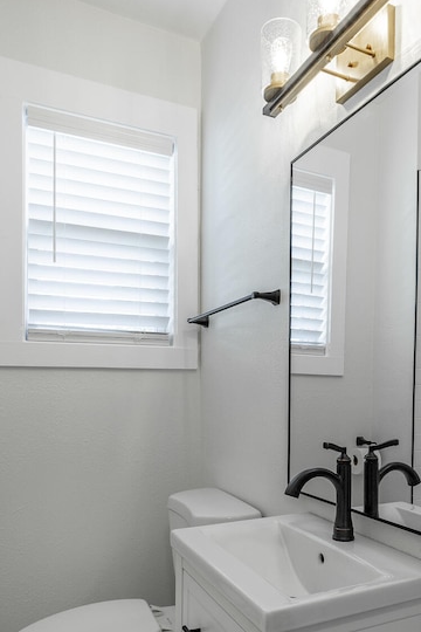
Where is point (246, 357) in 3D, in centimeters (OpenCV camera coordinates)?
(13, 15, 191)

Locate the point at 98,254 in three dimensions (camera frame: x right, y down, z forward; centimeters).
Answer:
(-43, -23, 223)

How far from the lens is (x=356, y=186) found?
1.32 meters

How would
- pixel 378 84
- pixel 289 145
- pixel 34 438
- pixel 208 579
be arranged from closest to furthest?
pixel 208 579 < pixel 378 84 < pixel 289 145 < pixel 34 438

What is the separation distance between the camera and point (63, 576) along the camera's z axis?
202 cm

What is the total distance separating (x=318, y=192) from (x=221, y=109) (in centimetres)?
91

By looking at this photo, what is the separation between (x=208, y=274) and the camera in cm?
229

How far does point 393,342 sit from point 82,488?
1424 millimetres

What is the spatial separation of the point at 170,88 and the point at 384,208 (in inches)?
58.8

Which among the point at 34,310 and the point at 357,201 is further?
the point at 34,310

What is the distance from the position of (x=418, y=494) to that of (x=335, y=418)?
0.36 m

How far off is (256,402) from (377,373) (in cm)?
66

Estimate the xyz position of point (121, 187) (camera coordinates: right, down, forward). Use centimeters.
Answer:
(-34, -50, 230)

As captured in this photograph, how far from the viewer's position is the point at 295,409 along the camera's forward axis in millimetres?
1539

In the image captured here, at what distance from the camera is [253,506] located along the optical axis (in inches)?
70.2

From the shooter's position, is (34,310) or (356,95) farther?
(34,310)

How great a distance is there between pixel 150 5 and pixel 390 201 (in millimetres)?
1571

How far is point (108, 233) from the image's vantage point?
2.26m

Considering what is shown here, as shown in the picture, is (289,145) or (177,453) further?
(177,453)

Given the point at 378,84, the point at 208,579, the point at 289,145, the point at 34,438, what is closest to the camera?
the point at 208,579

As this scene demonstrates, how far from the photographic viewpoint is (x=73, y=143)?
2.25 meters

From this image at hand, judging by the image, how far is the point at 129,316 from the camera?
2.24 m

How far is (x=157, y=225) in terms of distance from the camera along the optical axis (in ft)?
7.68
